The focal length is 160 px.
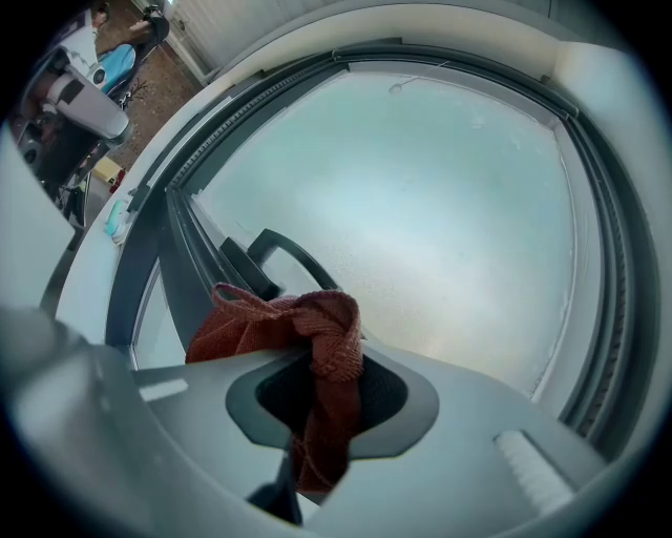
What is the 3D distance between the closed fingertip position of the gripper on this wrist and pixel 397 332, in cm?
7.8

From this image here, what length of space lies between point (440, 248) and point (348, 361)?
15.0 cm

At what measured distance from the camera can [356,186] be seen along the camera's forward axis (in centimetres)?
20.2

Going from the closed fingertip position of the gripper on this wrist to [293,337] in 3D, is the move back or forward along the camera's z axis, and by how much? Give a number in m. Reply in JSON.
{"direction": "back", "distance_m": 0.020}

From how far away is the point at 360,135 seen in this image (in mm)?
234

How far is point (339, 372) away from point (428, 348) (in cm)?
11.0

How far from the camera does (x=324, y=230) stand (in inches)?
7.65

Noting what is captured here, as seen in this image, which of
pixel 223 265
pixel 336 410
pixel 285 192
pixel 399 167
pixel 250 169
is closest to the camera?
pixel 336 410

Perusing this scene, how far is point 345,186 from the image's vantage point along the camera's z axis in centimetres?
20.6

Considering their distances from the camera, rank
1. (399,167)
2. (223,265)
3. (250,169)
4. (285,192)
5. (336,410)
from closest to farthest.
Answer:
(336,410)
(223,265)
(399,167)
(285,192)
(250,169)

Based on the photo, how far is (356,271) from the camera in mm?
170

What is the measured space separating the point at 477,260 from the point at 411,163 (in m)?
0.16

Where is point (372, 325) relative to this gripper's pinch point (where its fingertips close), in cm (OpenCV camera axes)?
(4.4, 0.9, 4.5)

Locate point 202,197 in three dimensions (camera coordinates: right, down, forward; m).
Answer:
(-0.364, -0.182, 0.335)

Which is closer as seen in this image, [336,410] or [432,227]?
[336,410]

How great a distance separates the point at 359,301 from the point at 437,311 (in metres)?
0.08

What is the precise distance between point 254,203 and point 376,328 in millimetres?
269

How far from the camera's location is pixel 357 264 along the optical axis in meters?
0.17

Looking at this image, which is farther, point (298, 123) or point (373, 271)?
point (298, 123)

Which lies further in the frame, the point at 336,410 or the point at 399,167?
the point at 399,167

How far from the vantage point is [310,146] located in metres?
0.26

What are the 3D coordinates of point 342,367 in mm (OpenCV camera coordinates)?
(4, 52, 71)

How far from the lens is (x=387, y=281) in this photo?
0.16 m

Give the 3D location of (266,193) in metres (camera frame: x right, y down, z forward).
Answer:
(-0.120, -0.121, 0.247)

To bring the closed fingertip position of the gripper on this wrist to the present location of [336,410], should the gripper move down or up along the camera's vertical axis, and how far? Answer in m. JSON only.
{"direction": "down", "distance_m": 0.031}

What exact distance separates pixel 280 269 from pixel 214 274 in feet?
0.25

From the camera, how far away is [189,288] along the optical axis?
0.463 ft
